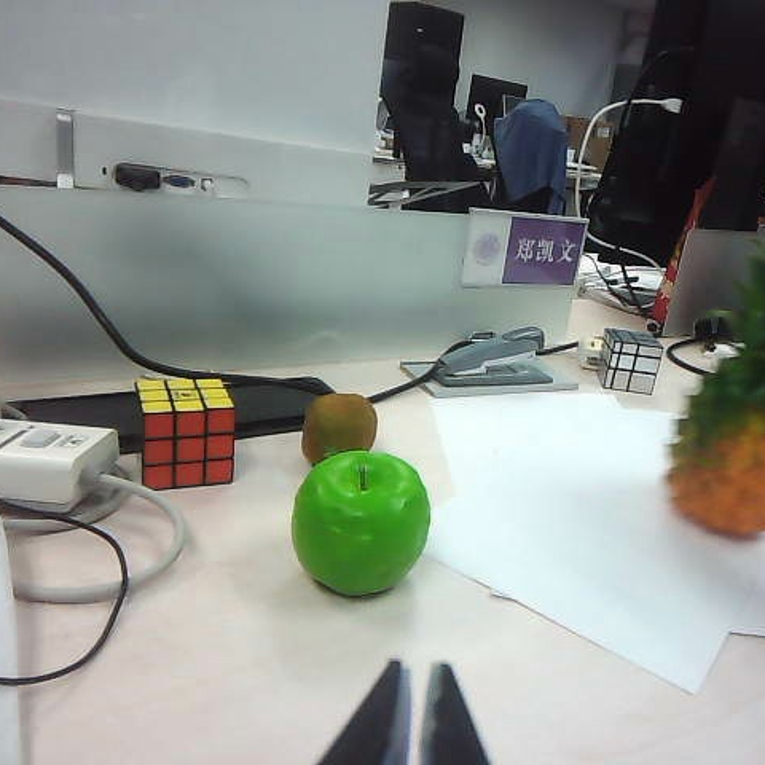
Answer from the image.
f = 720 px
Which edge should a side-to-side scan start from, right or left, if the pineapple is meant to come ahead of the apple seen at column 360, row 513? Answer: right
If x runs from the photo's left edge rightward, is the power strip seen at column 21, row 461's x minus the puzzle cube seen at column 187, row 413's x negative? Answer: yes
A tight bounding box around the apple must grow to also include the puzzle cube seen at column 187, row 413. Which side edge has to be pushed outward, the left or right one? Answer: left
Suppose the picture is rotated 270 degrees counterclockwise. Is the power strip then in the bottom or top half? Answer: top
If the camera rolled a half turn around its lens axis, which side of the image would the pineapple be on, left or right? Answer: left
